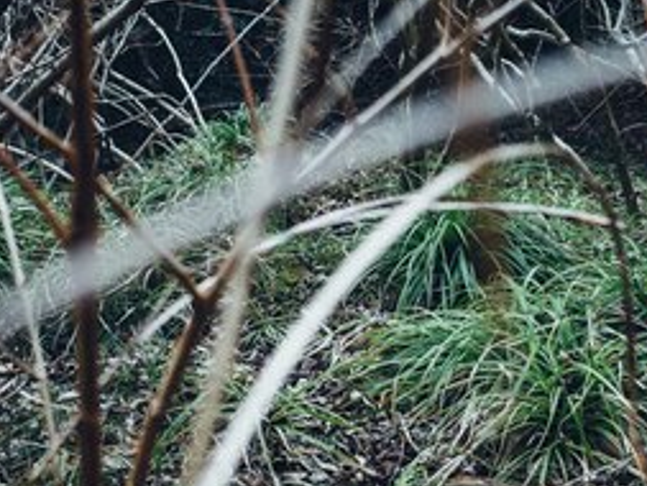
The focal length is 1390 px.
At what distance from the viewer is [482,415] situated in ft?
11.0

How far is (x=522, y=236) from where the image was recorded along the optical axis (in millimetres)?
4289

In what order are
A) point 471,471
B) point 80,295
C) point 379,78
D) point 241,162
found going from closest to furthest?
point 80,295 < point 471,471 < point 241,162 < point 379,78

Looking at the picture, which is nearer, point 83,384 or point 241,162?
point 83,384

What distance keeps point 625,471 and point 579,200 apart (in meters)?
1.64

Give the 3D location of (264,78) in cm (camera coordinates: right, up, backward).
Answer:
(-28, 80, -684)

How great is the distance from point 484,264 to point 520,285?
120 mm

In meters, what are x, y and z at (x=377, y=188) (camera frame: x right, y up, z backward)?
(0.20, 0.20, -5.06)

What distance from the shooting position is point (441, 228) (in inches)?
164

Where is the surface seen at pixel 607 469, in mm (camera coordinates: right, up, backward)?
(638, -512, -3096)

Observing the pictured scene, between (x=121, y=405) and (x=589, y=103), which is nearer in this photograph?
(x=121, y=405)

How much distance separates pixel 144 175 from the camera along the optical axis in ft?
17.0

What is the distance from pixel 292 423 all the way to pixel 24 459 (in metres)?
0.65

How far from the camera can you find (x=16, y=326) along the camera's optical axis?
3.65 metres

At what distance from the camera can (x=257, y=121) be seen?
2.62 feet

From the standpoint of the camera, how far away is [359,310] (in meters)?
4.14

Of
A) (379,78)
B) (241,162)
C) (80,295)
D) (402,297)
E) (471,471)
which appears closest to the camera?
(80,295)

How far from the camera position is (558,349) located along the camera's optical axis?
349 cm

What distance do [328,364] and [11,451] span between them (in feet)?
2.81

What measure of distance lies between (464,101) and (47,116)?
5490 millimetres

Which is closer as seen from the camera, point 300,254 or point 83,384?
point 83,384

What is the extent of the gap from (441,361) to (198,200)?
4.94 ft

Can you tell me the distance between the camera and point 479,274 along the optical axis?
4.08 m
